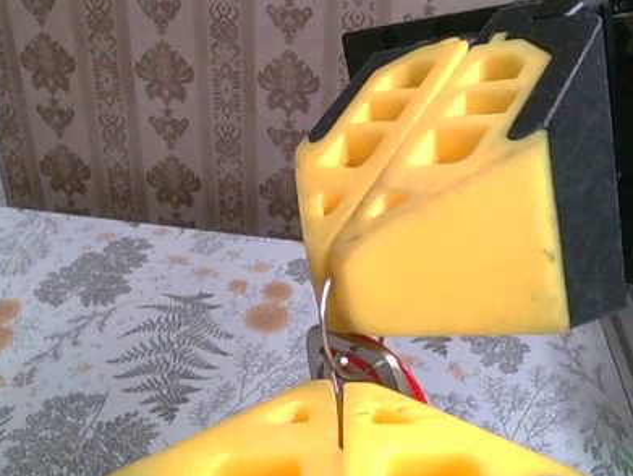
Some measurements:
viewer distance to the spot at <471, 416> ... 49.2 centimeters.
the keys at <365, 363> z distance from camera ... 10.6 centimeters.
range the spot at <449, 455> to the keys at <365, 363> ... 3.3 centimeters.
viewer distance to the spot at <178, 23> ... 66.1 centimeters.
